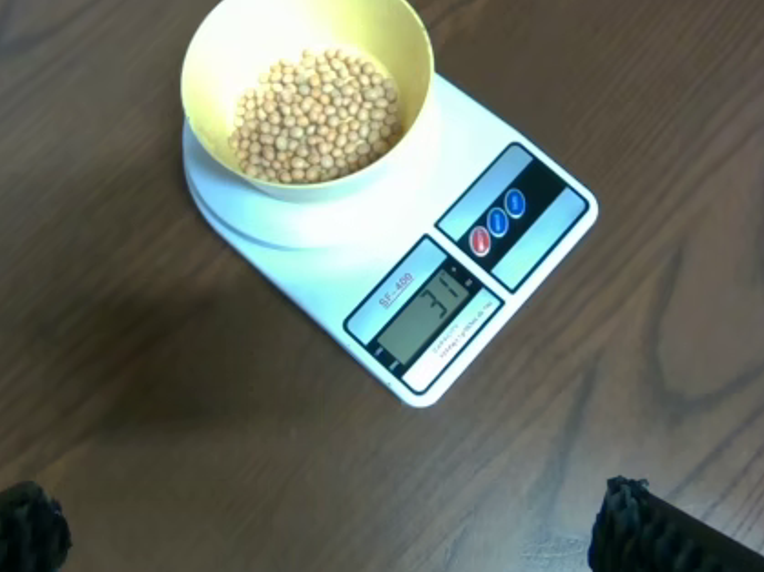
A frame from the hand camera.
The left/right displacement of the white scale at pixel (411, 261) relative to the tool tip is 4 centimetres right.
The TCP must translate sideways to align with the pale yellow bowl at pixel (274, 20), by 3 centimetres left.
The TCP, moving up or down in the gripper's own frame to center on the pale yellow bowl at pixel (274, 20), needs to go 7 centimetres up.
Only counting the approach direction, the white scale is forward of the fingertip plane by 22 centimetres.
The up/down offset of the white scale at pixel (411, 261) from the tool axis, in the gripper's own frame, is 4 centimetres down.
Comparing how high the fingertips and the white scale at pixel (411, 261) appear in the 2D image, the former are lower.
